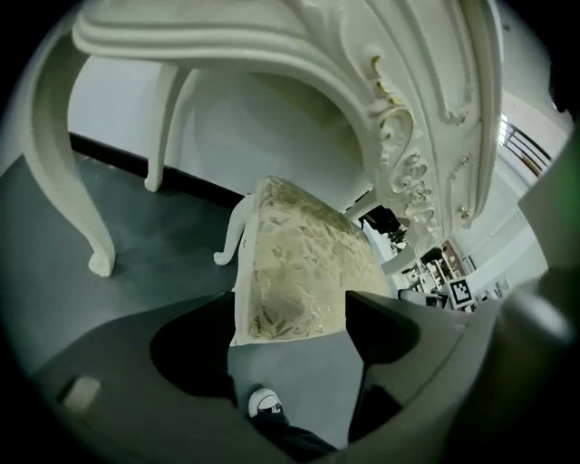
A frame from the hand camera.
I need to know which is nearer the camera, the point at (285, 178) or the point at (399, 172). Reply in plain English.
Between the point at (285, 178) and the point at (399, 172), the one more in the foreground is the point at (399, 172).

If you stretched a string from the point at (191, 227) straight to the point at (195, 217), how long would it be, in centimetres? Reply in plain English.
The point at (195, 217) lies at a distance from the point at (191, 227) of about 5.6 centimeters.

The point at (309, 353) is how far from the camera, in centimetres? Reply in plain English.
From the lens, the point at (309, 353) is about 47.0 centimeters away.

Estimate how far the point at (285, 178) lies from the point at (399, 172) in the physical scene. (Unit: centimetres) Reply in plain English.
A string stretched from the point at (399, 172) to the point at (285, 178) would measure 50.5 centimeters.

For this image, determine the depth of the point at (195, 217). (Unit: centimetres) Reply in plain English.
The image puts the point at (195, 217) at a depth of 50.7 centimeters.

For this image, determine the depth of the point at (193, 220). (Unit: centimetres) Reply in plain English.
From the viewpoint of this photo, the point at (193, 220) is 49.5 centimeters away.

